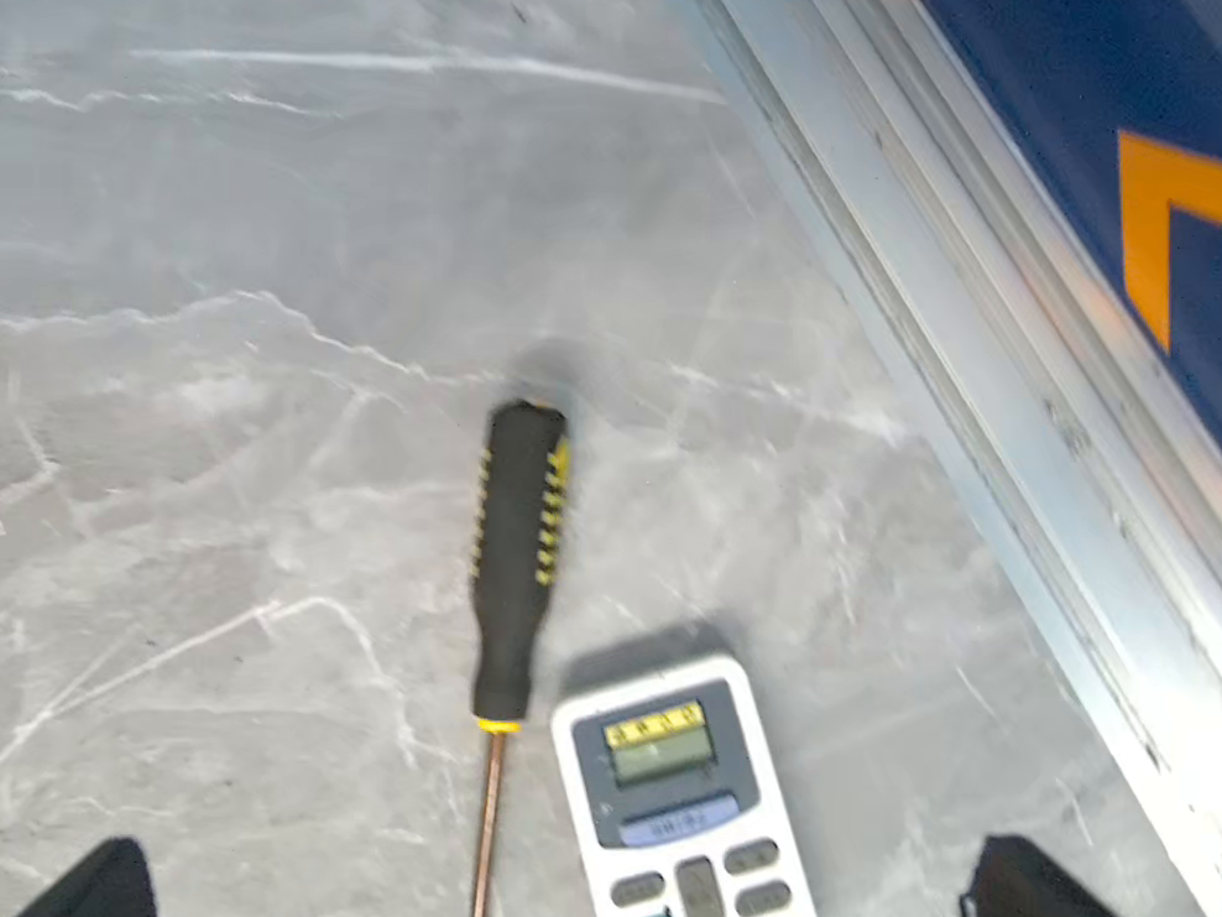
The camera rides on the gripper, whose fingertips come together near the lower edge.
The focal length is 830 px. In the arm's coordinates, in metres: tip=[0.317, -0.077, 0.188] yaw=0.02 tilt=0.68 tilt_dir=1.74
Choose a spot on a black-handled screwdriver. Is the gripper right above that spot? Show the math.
Black-handled screwdriver: pixel (513, 572)
Where the gripper would land: (611, 696)
Offset right in the image ≈ -0.029 m
Offset up in the image ≈ 0.035 m
Image right, in the arm's axes = (cos(yaw), sin(yaw)) = (cos(0.02), sin(0.02)) = (1.000, 0.020)
Image up, in the arm's axes = (-sin(yaw), cos(yaw)) = (-0.020, 1.000)
Move = offset right × image right + offset up × image up = -0.029 × (1.000, 0.020) + 0.035 × (-0.020, 1.000) = (-0.030, 0.034) m
Target = tip + move = (0.317, -0.077) + (-0.030, 0.034) = (0.287, -0.043) m
Length of the move = √((-0.030)² + 0.034²) = 0.045 m
Lined up (within 0.02 m)? 0.045 ≥ 0.02, so no
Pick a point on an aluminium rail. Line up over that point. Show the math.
Aluminium rail: pixel (1004, 355)
Where the gripper would land: (611, 696)
Offset right in the image ≈ 0.134 m
Offset up in the image ≈ 0.102 m
Image right, in the arm's axes = (cos(yaw), sin(yaw)) = (cos(0.02), sin(0.02)) = (1.000, 0.020)
Image up, in the arm's axes = (-sin(yaw), cos(yaw)) = (-0.020, 1.000)
Move = offset right × image right + offset up × image up = 0.134 × (1.000, 0.020) + 0.102 × (-0.020, 1.000) = (0.132, 0.105) m
Target = tip + move = (0.317, -0.077) + (0.132, 0.105) = (0.449, 0.028) m
Length of the move = √(0.132² + 0.105²) = 0.169 m
Lined up already (within 0.02 m)? 0.169 ≥ 0.02, so no
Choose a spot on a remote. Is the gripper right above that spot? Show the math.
Remote: pixel (695, 881)
Where the gripper would land: (611, 696)
Offset right in the image ≈ 0.023 m
Offset up in the image ≈ -0.047 m
Image right, in the arm's axes = (cos(yaw), sin(yaw)) = (cos(0.02), sin(0.02)) = (1.000, 0.020)
Image up, in the arm's axes = (-sin(yaw), cos(yaw)) = (-0.020, 1.000)
Move = offset right × image right + offset up × image up = 0.023 × (1.000, 0.020) + (-0.047) × (-0.020, 1.000) = (0.024, -0.047) m
Target = tip + move = (0.317, -0.077) + (0.024, -0.047) = (0.341, -0.124) m
Length of the move = √(0.024² + (-0.047)²) = 0.053 m
Lined up (within 0.02 m)? 0.053 ≥ 0.02, so no
